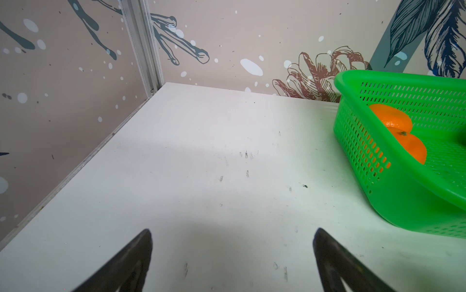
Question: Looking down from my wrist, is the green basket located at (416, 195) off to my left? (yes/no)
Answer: No.

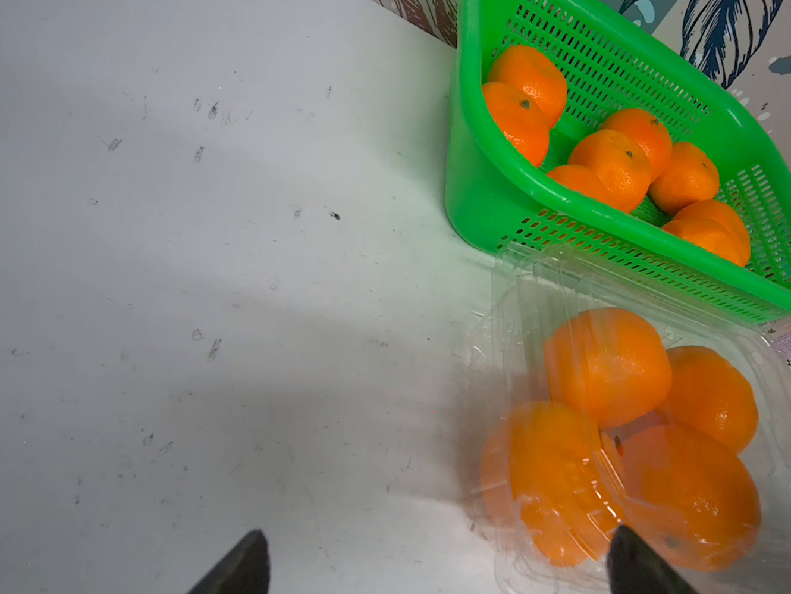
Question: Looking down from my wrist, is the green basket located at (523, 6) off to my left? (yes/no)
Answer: No.

